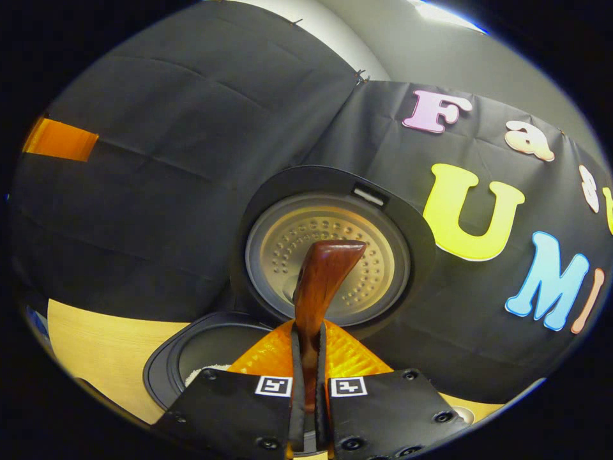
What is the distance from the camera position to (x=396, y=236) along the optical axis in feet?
0.616

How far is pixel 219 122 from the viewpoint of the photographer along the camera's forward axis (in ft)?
2.192

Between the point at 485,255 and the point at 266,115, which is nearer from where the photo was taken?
the point at 485,255

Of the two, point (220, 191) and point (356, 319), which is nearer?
point (356, 319)

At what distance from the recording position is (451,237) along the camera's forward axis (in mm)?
509

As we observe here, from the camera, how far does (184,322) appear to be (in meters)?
0.744

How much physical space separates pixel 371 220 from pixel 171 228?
0.748 metres

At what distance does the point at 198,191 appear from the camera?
0.710 m

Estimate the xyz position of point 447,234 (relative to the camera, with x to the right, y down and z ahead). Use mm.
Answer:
(433, 12, 518)

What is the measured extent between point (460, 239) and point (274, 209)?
58.1 centimetres

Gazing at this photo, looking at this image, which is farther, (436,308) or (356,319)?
(436,308)

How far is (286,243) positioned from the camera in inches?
8.83

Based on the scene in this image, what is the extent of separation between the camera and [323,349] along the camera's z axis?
91 millimetres

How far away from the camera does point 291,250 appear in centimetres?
22.6

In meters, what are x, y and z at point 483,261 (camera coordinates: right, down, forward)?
(0.549, 0.108, 0.446)

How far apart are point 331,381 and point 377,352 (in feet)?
2.229

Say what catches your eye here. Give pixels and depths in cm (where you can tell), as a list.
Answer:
- wooden spoon (325, 275): 10.3 cm
- light wooden table (90, 338)

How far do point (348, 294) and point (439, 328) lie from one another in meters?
0.512
